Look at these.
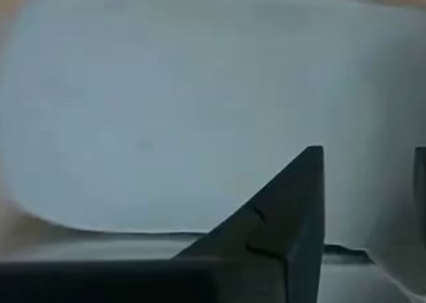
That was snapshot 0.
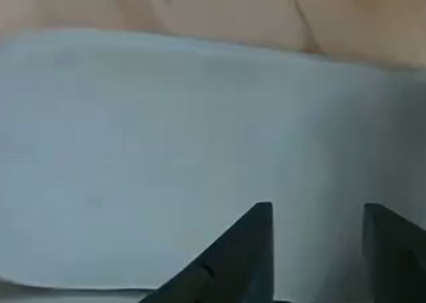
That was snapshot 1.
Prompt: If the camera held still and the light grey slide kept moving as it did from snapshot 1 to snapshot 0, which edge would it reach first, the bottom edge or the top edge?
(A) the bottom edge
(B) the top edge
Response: (B)

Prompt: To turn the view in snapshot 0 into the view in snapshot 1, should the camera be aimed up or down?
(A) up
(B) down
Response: (A)

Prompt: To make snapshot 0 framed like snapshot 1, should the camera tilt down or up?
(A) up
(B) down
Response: (A)

